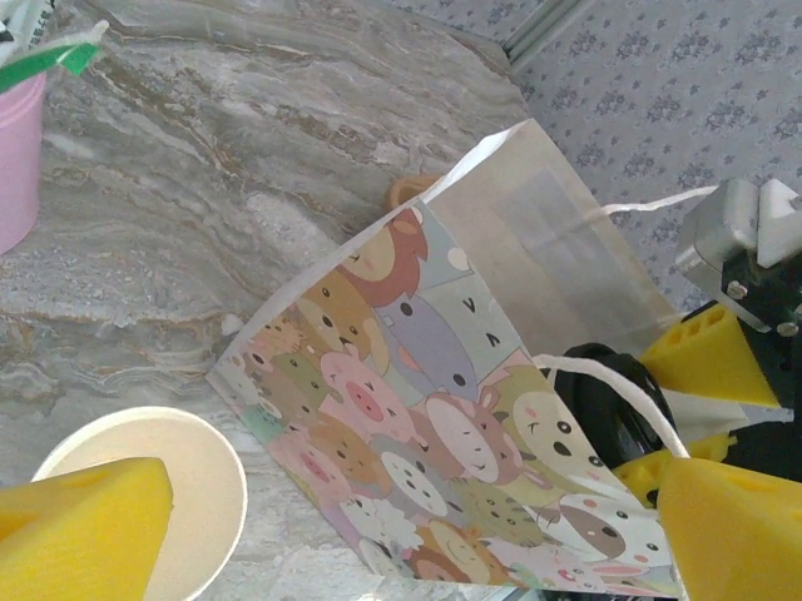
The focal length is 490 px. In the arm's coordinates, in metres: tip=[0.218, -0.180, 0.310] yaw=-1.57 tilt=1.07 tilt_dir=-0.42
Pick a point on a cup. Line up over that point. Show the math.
Cup: pixel (188, 482)
Going straight down, the gripper lands at: (136, 533)
Error right in the picture: about 0.006 m
Error up in the picture: about 0.022 m
Picture right, in the arm's axes = (cos(yaw), sin(yaw)) = (cos(-1.57), sin(-1.57)) = (0.001, -1.000)
Picture up, in the arm's axes = (-sin(yaw), cos(yaw)) = (1.000, 0.001)
Move = error right * picture right + error up * picture up = 0.006 * (0.001, -1.000) + 0.022 * (1.000, 0.001) = (0.022, -0.006) m
Goal = tip + move = (0.218, -0.180) + (0.022, -0.006) = (0.240, -0.186) m
Length of the move = sqrt(0.022^2 + (-0.006)^2) = 0.023 m
Lined up to begin with (within 0.02 m)? 0.023 >= 0.02, so no
